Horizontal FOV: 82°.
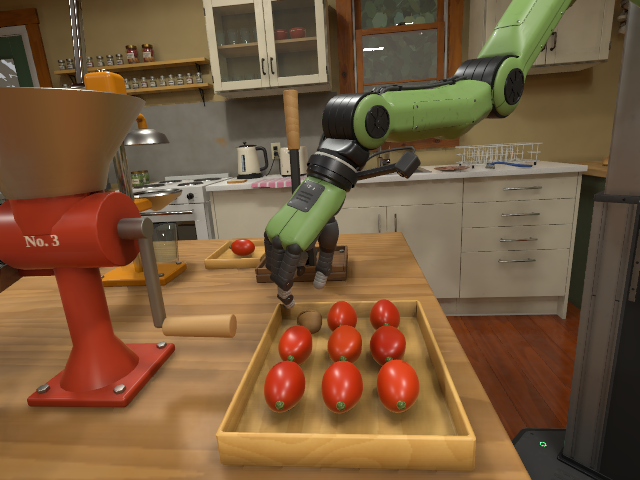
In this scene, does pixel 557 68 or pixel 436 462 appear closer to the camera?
pixel 436 462

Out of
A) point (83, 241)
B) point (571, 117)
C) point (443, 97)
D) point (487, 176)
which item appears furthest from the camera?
point (571, 117)

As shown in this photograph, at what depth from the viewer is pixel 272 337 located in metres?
0.472

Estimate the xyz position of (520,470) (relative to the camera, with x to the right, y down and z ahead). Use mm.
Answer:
(151, 173, 277)

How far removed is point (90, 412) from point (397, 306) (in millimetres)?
375

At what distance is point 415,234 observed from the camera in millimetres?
2167

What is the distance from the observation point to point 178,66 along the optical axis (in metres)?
2.602

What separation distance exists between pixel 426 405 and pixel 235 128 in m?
2.620

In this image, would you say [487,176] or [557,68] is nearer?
[487,176]

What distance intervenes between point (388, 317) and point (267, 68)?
86.16 inches

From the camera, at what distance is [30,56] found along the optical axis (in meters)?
2.657

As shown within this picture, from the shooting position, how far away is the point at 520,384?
65.70 inches

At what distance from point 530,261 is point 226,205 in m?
1.798

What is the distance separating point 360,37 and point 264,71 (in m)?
0.714

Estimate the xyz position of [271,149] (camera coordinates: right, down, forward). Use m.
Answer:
(-0.353, -0.658, 2.685)

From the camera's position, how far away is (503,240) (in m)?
2.087

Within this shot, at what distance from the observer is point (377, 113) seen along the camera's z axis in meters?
0.428

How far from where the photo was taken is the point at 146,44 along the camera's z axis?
2514 millimetres

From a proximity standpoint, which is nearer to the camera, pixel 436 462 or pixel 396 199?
pixel 436 462

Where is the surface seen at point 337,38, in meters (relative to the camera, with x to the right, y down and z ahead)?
(0.117, -1.346, 2.465)

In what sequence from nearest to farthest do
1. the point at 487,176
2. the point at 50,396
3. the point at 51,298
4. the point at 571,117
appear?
the point at 50,396, the point at 51,298, the point at 487,176, the point at 571,117

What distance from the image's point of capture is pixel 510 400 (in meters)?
1.573

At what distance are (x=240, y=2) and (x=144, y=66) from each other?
84.0 centimetres
